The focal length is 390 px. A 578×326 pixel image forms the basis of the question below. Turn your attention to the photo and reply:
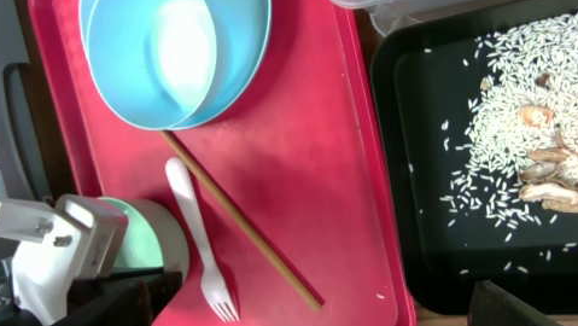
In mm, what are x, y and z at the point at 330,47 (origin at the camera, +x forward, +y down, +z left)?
(291, -87, -31)

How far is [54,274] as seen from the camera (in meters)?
0.238

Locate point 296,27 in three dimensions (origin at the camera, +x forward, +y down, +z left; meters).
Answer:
(0.298, -0.104, -0.006)

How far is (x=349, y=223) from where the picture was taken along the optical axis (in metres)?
0.308

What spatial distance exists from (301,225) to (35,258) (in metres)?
0.182

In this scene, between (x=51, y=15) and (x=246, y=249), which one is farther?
(x=51, y=15)

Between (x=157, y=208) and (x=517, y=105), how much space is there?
11.71 inches

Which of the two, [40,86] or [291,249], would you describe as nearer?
[291,249]

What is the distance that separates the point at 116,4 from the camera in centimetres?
30.9

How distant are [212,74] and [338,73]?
0.302 ft

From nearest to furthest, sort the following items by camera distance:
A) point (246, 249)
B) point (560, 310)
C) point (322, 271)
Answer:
point (560, 310) < point (322, 271) < point (246, 249)

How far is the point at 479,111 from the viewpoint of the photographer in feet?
0.845

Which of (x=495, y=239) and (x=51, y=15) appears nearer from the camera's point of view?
(x=495, y=239)

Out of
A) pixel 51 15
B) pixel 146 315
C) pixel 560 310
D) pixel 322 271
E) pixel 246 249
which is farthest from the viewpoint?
pixel 51 15

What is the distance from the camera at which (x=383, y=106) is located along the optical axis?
10.14 inches

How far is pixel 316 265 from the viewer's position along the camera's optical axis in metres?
0.324

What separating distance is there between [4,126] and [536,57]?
1.500ft

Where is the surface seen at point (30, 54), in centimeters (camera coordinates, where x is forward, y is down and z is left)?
(41.2, -11.2, 26.5)

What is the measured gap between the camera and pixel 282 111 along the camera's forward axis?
1.031ft

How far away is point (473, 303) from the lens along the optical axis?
91 mm

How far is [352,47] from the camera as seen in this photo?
0.898ft

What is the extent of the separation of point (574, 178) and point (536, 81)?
66 mm

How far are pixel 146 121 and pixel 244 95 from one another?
80mm
